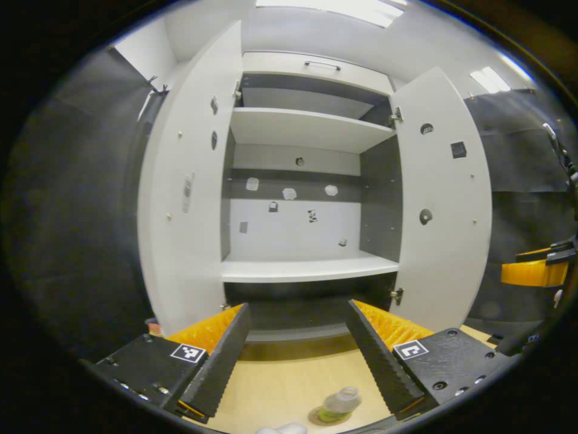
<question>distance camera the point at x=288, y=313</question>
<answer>That's 51.0 centimetres.</answer>
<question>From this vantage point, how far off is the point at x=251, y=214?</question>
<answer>About 64.2 centimetres.</answer>
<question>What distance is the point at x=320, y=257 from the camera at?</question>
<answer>Maybe 59.3 centimetres.</answer>
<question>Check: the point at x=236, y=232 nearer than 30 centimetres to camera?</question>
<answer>no</answer>
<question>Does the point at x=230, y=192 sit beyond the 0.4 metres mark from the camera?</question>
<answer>yes</answer>
